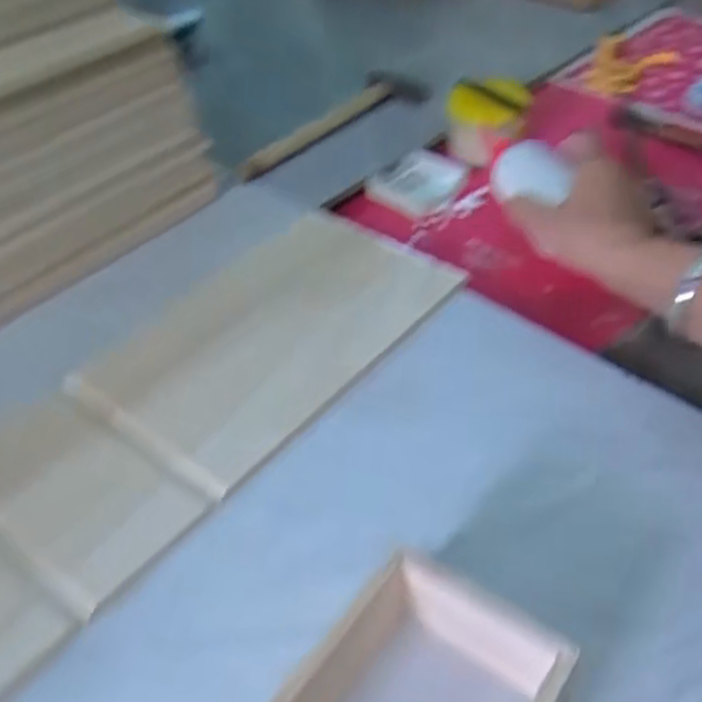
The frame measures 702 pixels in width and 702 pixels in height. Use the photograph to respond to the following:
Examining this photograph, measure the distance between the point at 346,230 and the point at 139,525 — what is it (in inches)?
12.39

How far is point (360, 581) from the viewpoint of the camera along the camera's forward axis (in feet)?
1.398

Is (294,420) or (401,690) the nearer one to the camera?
(401,690)

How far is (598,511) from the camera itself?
451 mm

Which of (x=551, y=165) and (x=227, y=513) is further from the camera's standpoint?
(x=551, y=165)

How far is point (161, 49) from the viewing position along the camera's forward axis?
628mm

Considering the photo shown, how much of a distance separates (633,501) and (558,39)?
2.717 feet

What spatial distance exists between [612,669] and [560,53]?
3.143ft

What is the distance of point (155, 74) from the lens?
635 millimetres

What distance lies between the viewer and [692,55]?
0.945 m

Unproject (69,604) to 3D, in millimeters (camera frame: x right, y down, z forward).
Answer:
(-158, 143, 430)

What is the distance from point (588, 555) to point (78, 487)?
0.314 meters

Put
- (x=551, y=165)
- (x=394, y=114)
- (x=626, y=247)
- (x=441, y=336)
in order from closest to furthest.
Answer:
(x=626, y=247)
(x=441, y=336)
(x=551, y=165)
(x=394, y=114)

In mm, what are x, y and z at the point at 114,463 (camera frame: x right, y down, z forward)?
(-152, 72, 491)

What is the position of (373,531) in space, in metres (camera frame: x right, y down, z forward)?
(0.013, 0.107, 0.445)

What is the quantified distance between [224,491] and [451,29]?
0.826 metres

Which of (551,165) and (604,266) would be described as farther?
(551,165)

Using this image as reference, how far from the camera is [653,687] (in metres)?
0.374

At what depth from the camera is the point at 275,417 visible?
521 mm

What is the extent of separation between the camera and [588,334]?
1.983 ft

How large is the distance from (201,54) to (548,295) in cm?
62.0

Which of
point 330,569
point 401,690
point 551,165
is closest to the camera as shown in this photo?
point 401,690

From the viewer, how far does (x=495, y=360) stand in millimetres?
542
